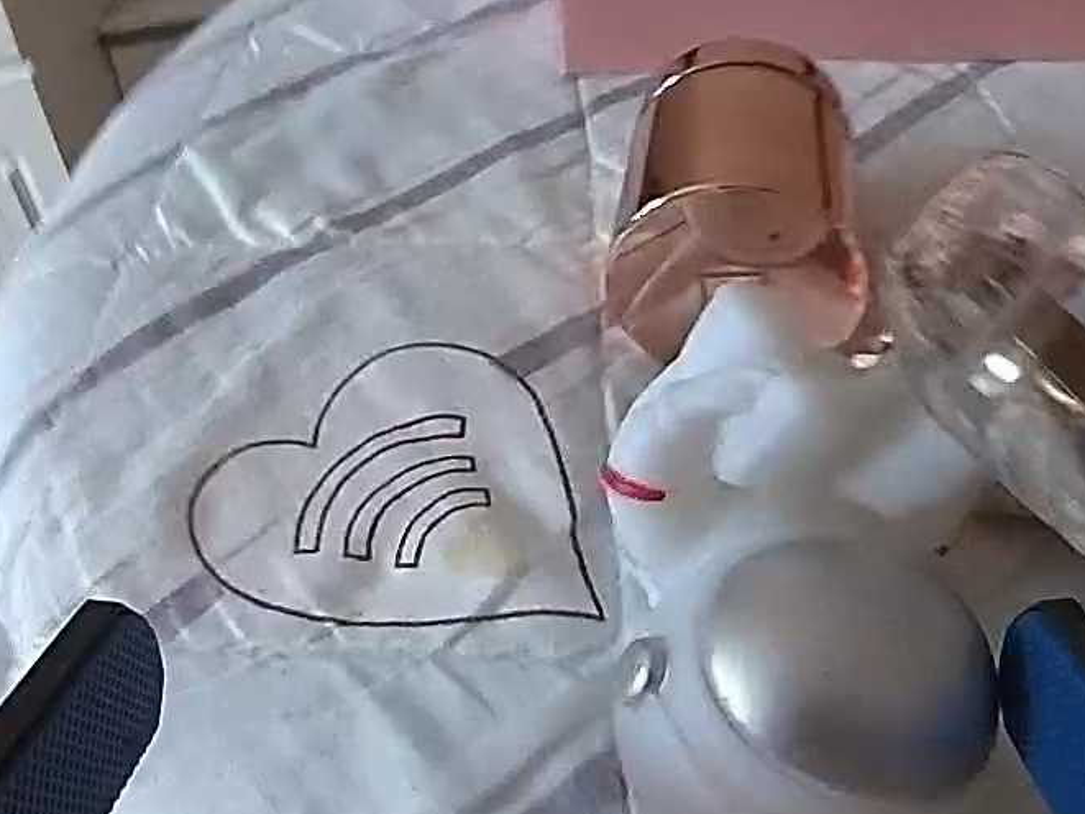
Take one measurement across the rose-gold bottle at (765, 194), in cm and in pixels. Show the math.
Real size ≈ 4.1 cm
Opposite edges: (621, 205), (850, 188)
Size in pixels = √((850 − 621)² + (205 − 188)²) = 230 px
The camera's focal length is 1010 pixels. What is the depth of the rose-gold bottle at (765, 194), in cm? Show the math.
Depth = focal length × real size ÷ size in pixels = 1010 × 4.1 ÷ 230 = 18.0 cm
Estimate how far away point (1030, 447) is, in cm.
10.6
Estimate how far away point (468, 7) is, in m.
0.31
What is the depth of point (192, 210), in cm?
22.9
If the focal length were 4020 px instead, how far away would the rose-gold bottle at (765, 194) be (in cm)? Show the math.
Depth = focal length × real size ÷ size in pixels = 4020 × 4.1 ÷ 230 = 71.7 cm
